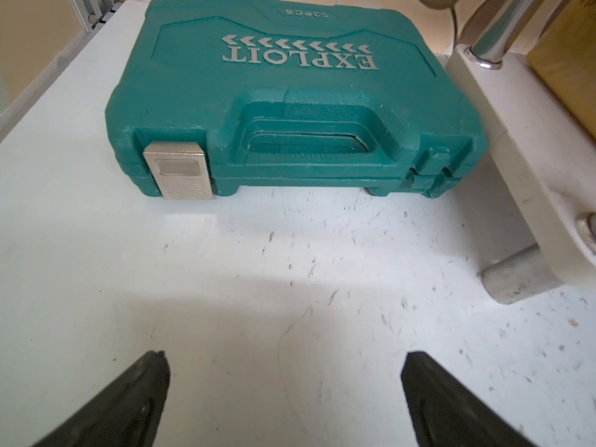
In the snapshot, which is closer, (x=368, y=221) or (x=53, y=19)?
(x=368, y=221)

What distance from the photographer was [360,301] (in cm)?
15.9

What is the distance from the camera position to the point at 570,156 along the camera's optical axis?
0.159 meters

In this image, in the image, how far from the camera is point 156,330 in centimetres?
13.2

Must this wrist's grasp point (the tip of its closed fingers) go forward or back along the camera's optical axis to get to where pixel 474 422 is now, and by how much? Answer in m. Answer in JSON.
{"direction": "back", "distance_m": 0.031}

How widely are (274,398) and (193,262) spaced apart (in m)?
0.086

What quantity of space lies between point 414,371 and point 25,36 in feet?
1.377

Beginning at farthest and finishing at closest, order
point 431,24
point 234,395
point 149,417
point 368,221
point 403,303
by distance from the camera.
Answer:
point 431,24
point 368,221
point 403,303
point 234,395
point 149,417

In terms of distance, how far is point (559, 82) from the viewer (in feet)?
0.625

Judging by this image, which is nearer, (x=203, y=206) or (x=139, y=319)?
(x=139, y=319)

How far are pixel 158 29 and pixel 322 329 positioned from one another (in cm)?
22.8

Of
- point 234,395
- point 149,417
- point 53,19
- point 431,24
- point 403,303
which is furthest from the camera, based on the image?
point 431,24

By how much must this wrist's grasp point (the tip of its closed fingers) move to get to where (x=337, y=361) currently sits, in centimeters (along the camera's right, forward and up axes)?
(2.6, 4.5, -2.2)

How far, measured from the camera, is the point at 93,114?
205 millimetres

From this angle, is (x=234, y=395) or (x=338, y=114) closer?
(x=234, y=395)

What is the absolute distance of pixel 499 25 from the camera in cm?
19.2

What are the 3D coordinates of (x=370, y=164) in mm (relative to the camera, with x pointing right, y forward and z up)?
(47, 165, 36)

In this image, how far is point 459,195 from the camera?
0.220 meters

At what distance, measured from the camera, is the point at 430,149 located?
167 mm

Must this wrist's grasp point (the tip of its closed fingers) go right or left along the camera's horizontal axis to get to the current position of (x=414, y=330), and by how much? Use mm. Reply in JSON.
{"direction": "right", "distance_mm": 75}

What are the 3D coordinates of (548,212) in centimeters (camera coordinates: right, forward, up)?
(13.1, 13.8, 0.6)

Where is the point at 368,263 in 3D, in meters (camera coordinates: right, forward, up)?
(0.048, 0.174, -0.026)

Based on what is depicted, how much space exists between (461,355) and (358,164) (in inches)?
4.88

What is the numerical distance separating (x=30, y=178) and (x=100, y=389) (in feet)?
0.487

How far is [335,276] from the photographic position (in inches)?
6.50

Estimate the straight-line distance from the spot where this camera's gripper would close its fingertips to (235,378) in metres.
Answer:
0.050

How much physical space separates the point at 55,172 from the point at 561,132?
1.143 feet
